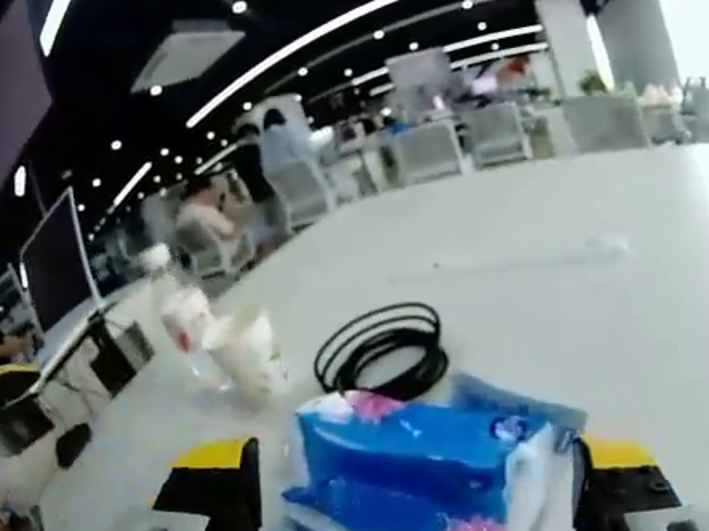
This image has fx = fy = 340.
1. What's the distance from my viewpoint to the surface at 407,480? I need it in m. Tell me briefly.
The surface at 407,480 sits about 0.13 meters away.
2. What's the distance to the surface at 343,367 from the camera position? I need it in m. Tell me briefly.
Its depth is about 0.29 meters.
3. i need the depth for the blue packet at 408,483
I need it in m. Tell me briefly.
I'd estimate 0.13 meters.
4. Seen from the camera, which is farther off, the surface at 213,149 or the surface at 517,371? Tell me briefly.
I'd go with the surface at 213,149.
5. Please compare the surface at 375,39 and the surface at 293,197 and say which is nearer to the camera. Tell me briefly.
Should be the surface at 293,197.
